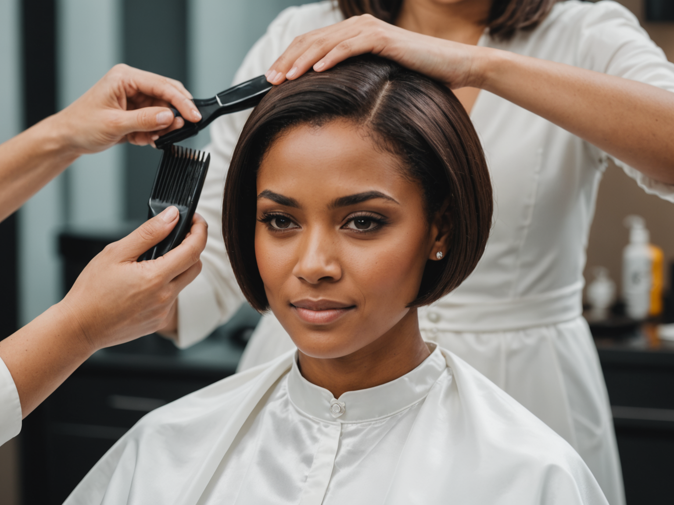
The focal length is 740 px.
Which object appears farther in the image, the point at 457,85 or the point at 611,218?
the point at 611,218

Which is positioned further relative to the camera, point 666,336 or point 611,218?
point 611,218

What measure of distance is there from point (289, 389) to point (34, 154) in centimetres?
64

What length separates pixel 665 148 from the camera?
119 cm

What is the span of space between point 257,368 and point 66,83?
2227 mm

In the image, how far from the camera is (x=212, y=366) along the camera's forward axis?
8.14 ft

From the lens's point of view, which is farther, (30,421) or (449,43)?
(30,421)

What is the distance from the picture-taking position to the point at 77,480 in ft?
8.63

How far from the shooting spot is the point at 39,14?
2931mm

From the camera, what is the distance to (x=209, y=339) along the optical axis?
282 cm

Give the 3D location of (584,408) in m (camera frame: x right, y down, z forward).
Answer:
(0.49, 0.31, 1.49)

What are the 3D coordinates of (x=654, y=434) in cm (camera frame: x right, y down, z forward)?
(96, 55, 229)

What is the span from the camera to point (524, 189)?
4.68ft

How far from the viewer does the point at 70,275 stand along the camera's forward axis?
2.69m

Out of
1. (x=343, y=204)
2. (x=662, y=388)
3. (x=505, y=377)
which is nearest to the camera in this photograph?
(x=343, y=204)

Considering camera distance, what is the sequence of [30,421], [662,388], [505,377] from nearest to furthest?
1. [505,377]
2. [662,388]
3. [30,421]

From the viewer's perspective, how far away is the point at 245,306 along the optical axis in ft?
9.77

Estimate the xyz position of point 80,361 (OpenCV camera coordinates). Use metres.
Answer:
(-0.37, 0.16, 1.04)

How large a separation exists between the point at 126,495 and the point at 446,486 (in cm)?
53

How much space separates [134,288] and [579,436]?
36.5 inches

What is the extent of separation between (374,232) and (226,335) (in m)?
1.85

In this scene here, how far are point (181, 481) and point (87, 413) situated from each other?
1515 mm

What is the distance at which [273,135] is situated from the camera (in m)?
1.13
